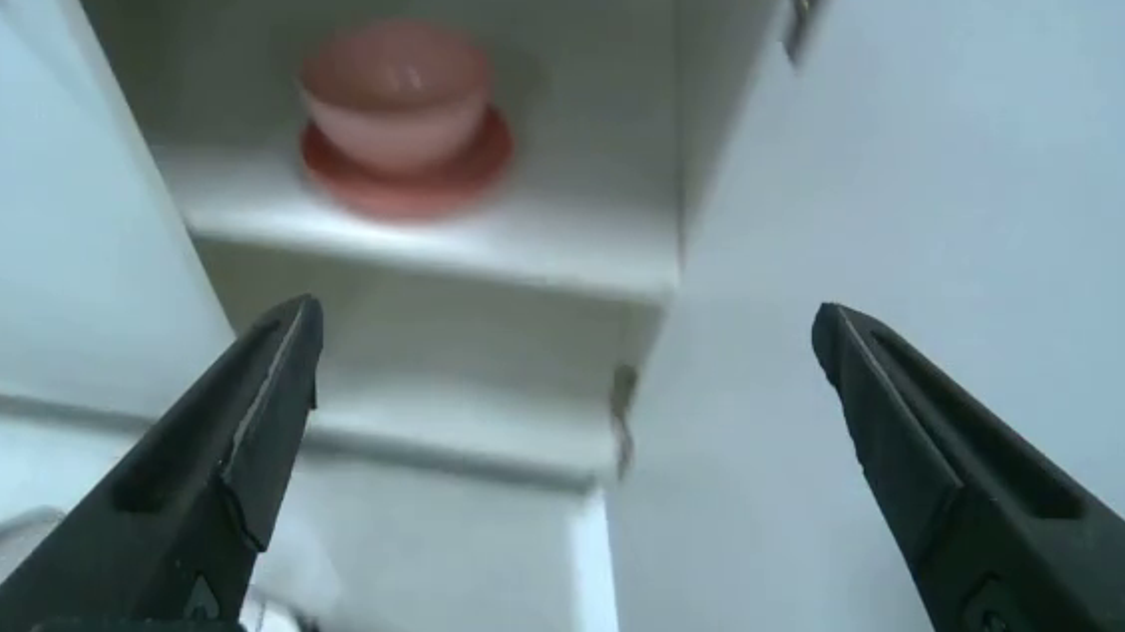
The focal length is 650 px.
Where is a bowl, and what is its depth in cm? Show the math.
Position in the image: (395, 80)
Opposite edges: (311, 119), (489, 74)
Apparent span = √((489 - 311)² + (119 - 74)²) = 184 px
Actual span ≈ 14.1 cm
Depth = focal length × actual span / apparent span = 650 × 14.1 / 184 = 49.8 cm
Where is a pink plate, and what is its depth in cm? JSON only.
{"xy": [417, 198], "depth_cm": 50.4}
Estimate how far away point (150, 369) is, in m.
0.66
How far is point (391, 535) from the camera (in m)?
0.77
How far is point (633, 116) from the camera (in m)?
0.60
